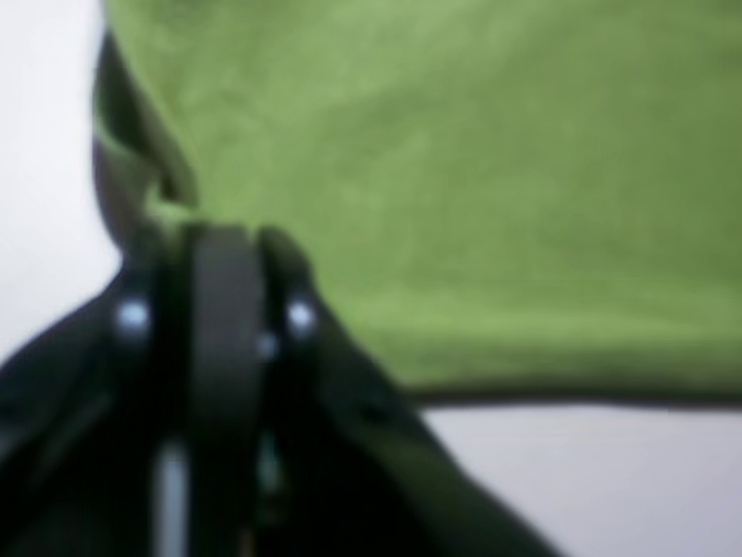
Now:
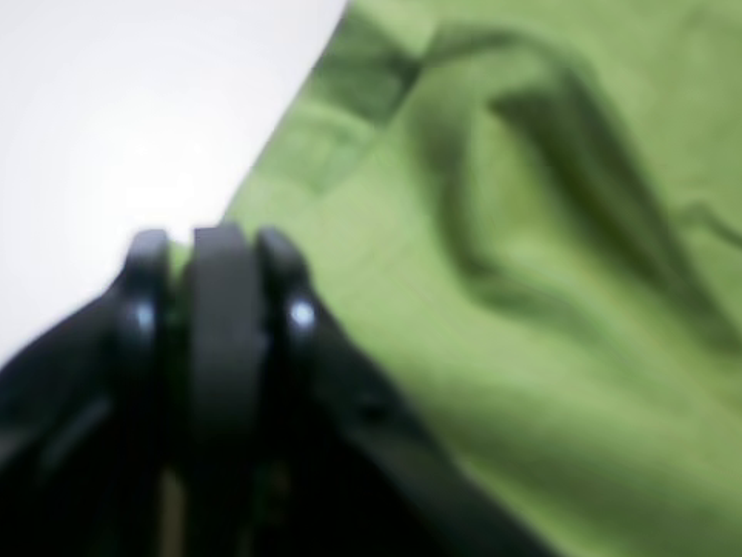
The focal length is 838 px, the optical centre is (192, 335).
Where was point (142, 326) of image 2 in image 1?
on the gripper
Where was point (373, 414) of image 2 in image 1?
on the gripper
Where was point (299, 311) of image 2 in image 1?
on the gripper
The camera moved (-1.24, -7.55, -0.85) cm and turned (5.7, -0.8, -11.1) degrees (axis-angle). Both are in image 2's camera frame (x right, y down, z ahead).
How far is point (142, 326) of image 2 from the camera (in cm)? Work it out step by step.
In image 1: it moves with the camera, so can't triangulate
Depth by eye ≈ 9.9 cm
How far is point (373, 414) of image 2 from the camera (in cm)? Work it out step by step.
In image 1: it moves with the camera, so can't triangulate
Depth by eye ≈ 8.7 cm
